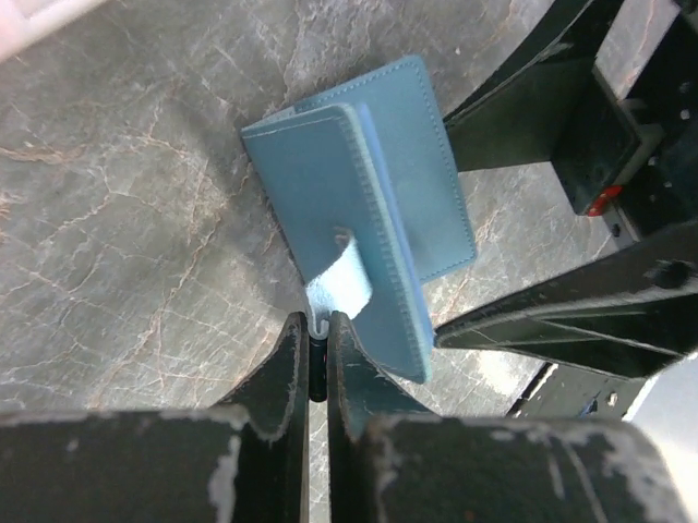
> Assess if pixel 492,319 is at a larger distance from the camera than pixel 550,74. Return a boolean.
false
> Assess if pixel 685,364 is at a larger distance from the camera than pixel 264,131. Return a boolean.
true
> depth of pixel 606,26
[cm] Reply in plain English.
By my estimate, pixel 606,26 is 18.3 centimetres from the camera.
